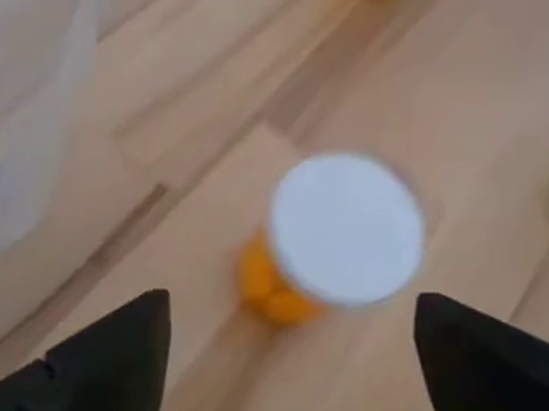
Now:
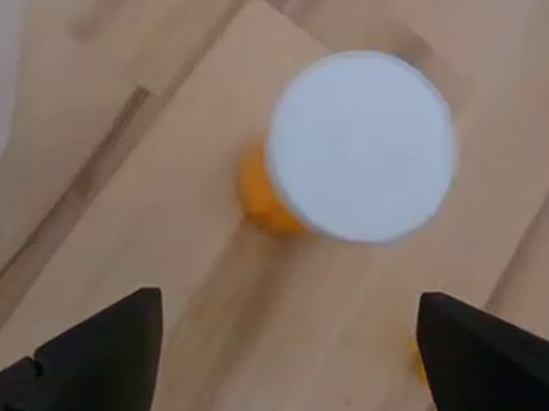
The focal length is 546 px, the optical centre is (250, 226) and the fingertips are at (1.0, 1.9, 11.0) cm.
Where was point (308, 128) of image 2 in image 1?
[303, 206]
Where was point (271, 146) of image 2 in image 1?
[272, 226]
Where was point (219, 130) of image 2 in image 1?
[224, 226]
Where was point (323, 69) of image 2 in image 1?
[316, 163]
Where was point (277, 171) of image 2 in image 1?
[278, 244]
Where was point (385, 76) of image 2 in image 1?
[367, 173]
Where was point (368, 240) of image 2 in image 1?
[354, 302]
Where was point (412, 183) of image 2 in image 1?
[389, 257]
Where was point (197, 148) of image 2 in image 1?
[203, 240]
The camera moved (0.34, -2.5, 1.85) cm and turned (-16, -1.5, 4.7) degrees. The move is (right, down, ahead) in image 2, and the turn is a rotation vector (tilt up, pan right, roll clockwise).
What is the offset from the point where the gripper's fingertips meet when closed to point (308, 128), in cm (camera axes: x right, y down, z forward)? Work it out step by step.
Match in image 1: (303, 206)
Lens distortion: small
With the camera's turn undone = (303, 206) rotated by (16, 1.5, -4.7) degrees = (312, 42)
Shift in y = 42 - 128 = -86 px
Pixels from centre = 42 - 226 = -184 px
Depth = (focal length × move down - pixels from centre × move ahead) / shift = (546 × (-2.5) - (-184) × 1.85) / (-86) = (-1365 - (-340.4)) / (-86) = -1024.6 / (-86) = 11.9 cm
Right of the camera = (x - centre x) × depth / focal length = (308 - 250) × 11.9 / 546 = 1.3 cm
Down from the camera = (y - centre y) × depth / focal length = (128 - 226) × 11.9 / 546 = -2.1 cm
From the fingertips = (right, down, depth) - fingertips = (1.3, -2.1, 11.9) - (1.0, 1.9, 11.0) = (0.3, -4.0, 0.9) cm
Is that point where the fingertips would close? no
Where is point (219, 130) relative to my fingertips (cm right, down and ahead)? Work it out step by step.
Match in image 1: (224, 226)
Lens distortion: small
With the camera's turn undone = (224, 226) rotated by (16, 1.5, -4.7) degrees = (231, 71)
Shift in y = 71 - 130 = -59 px
Pixels from centre = 71 - 226 = -155 px
Depth = (focal length × move down - pixels from centre × move ahead) / shift = (546 × (-2.5) - (-155) × 1.85) / (-59) = (-1365 - (-286.75)) / (-59) = -1078.25 / (-59) = 18.3 cm
Right of the camera = (x - centre x) × depth / focal length = (219 - 250) × 18.3 / 546 = -1.0 cm
Down from the camera = (y - centre y) × depth / focal length = (130 - 226) × 18.3 / 546 = -3.2 cm
From the fingertips = (right, down, depth) - fingertips = (-1.0, -3.2, 18.3) - (1.0, 1.9, 11.0) = (-2.0, -5.1, 7.3) cm
Is that point where the fingertips would close? no
